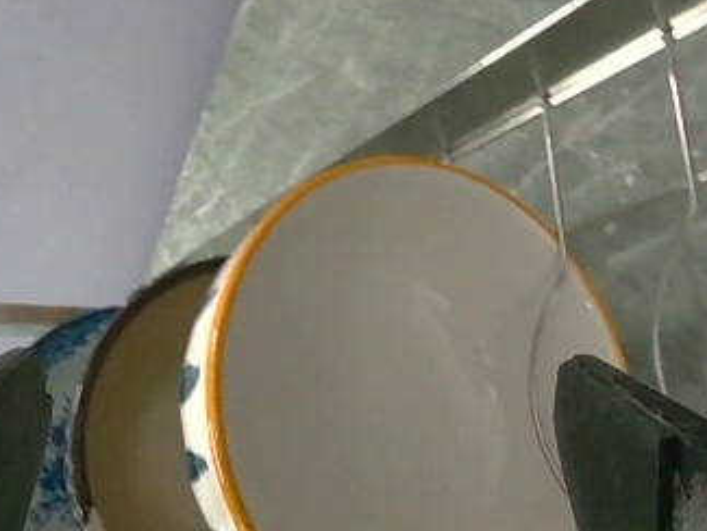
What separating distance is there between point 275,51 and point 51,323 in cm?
19.0

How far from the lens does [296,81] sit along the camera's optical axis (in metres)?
0.432

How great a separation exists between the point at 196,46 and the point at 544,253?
37.0 cm

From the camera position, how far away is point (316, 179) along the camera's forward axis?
19.3cm

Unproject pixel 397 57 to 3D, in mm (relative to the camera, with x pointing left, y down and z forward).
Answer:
(-18, -89, 365)

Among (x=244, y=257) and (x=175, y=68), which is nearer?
(x=244, y=257)

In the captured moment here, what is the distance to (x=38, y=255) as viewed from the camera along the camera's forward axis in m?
0.565

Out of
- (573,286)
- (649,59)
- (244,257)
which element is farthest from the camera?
(649,59)

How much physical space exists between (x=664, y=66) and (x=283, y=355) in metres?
0.154

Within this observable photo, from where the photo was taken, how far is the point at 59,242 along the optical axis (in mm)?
566

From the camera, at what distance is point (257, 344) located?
17.3cm

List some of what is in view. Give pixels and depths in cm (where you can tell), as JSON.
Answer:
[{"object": "racked bowls", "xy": [299, 379], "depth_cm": 17.8}, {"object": "tan-brown bowl", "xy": [131, 477], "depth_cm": 23.1}, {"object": "blue floral dish", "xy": [57, 477]}]

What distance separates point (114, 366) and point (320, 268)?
0.276ft

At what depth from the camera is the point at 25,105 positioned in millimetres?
506

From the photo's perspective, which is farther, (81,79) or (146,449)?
(81,79)

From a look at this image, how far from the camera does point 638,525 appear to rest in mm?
108

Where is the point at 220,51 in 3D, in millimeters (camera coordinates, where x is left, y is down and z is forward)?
(84, -135, 538)

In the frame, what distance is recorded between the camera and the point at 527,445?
0.203 metres
